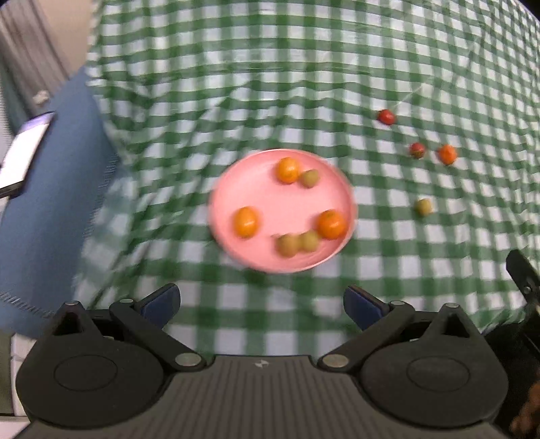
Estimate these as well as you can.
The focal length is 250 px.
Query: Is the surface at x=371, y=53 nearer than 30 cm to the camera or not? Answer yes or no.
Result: no
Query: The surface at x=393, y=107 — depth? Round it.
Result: 44 cm
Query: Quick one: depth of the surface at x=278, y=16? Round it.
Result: 41 cm
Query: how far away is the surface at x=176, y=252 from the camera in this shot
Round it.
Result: 33 cm
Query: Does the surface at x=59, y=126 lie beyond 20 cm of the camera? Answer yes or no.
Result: yes
